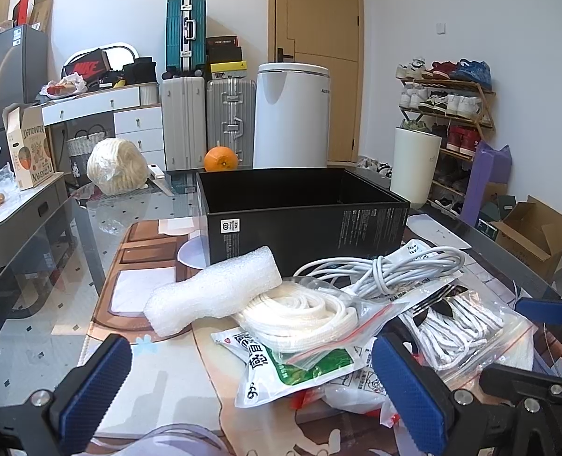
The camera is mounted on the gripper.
farther target (point column 223, row 400, point column 109, row 374) ... Point column 223, row 400
point column 238, row 416 depth (from camera) ... 13.0 centimetres
point column 247, row 37 → point column 98, row 269 length ... 243.7 centimetres
distance camera to point column 247, row 37 ... 202.7 centimetres
point column 76, row 217 ↔ point column 109, row 374 distance ... 39.4 centimetres
